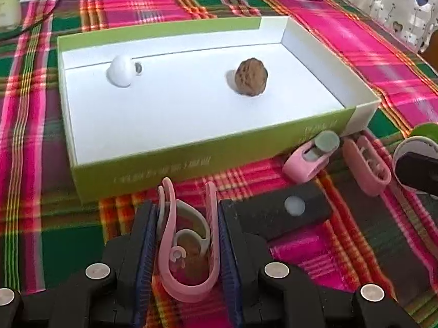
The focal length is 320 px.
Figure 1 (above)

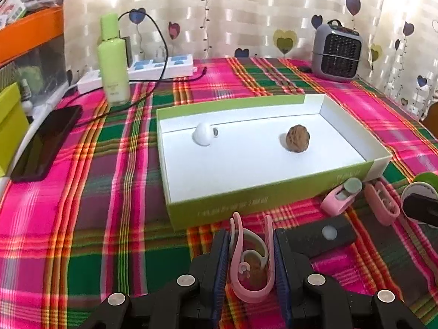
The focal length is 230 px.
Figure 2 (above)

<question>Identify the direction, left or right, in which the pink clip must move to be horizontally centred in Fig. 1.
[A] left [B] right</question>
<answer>A</answer>
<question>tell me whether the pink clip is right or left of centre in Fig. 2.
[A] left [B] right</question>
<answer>B</answer>
